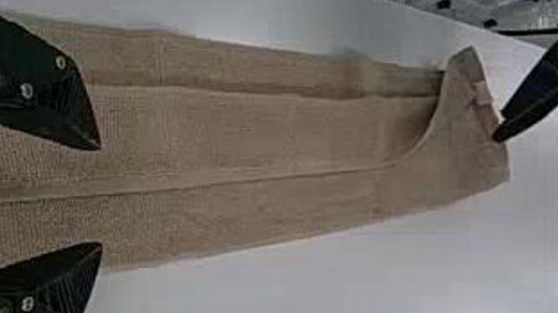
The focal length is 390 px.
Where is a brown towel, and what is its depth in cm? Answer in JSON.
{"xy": [276, 146], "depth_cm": 30.0}
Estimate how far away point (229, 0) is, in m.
0.290
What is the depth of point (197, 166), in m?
0.265
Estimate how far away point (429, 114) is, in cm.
39.8
